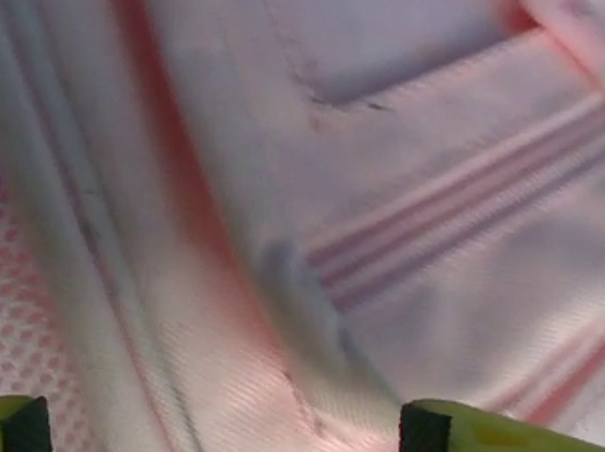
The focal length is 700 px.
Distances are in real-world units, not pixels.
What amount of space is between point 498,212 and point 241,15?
58 millimetres

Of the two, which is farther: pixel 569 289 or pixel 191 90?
pixel 569 289

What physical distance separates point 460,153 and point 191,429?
0.067 meters

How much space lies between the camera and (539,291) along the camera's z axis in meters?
0.138

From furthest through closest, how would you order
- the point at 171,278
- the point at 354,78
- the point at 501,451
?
the point at 354,78 → the point at 171,278 → the point at 501,451

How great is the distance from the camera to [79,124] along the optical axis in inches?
3.66

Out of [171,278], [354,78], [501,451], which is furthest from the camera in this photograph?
[354,78]

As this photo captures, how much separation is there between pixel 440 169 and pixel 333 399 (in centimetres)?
4.4

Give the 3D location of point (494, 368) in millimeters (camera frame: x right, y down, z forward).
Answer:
(32, 24, 125)

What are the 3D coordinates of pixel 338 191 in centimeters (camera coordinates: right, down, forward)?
(0.6, -0.6, 12.1)

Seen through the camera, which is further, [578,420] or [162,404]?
[578,420]

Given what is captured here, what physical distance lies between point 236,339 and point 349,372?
1.8cm

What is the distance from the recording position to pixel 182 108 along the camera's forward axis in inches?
4.05

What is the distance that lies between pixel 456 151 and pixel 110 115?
0.207 feet

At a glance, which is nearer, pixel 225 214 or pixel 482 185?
pixel 225 214

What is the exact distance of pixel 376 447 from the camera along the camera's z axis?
130 millimetres

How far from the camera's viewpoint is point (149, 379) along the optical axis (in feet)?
0.336

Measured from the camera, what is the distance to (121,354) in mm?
100

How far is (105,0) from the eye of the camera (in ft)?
0.317

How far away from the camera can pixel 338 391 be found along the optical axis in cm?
11.2

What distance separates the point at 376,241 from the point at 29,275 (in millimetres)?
58

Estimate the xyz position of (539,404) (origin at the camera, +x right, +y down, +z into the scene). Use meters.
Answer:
(0.044, 0.033, 0.139)

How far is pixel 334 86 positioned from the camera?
12.2cm
